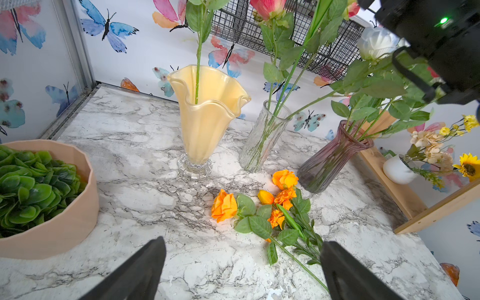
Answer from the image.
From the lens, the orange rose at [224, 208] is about 357 mm away.
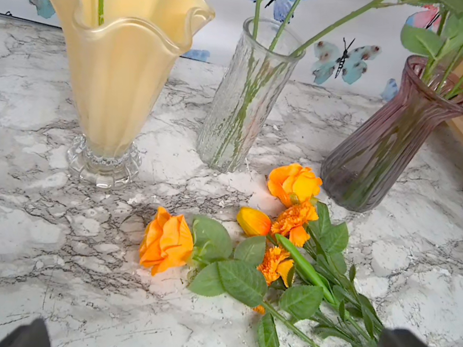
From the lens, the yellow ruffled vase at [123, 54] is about 287 mm away.
